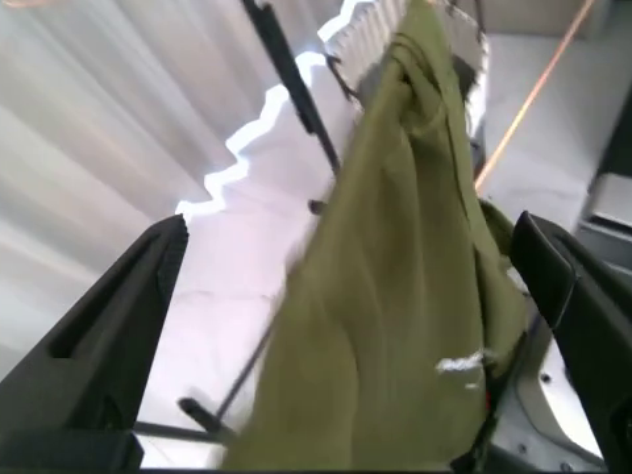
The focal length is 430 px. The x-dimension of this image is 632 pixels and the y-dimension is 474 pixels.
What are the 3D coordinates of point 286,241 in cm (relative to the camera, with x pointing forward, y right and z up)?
(140.9, -9.5, -1.6)

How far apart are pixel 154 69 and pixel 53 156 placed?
38.7 cm

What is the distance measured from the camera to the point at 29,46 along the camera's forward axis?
1024mm

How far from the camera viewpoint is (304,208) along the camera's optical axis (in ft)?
4.76

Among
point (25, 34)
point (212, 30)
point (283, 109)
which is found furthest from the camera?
point (283, 109)

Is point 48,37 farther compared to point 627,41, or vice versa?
point 627,41

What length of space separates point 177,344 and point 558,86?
1456 millimetres

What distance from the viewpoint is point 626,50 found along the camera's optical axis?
4.329 feet

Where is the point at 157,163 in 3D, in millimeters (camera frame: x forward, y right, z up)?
(1422, -527, 243)

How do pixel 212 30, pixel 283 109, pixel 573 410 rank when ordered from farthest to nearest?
pixel 283 109 > pixel 212 30 > pixel 573 410

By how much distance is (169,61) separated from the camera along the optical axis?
1.33 m

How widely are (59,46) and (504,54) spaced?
4.477ft

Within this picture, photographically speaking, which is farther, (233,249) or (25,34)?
(233,249)

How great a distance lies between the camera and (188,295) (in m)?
1.43

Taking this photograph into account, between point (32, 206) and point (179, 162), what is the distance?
1.561 feet

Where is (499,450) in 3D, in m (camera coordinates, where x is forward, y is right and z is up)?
(0.352, 0.153, -0.178)

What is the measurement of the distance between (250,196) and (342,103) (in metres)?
0.51

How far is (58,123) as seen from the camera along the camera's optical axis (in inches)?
44.93

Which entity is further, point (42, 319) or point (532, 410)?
point (42, 319)

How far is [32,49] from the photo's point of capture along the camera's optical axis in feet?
3.38

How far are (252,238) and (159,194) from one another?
369mm

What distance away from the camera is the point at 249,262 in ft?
4.66

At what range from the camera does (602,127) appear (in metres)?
1.22
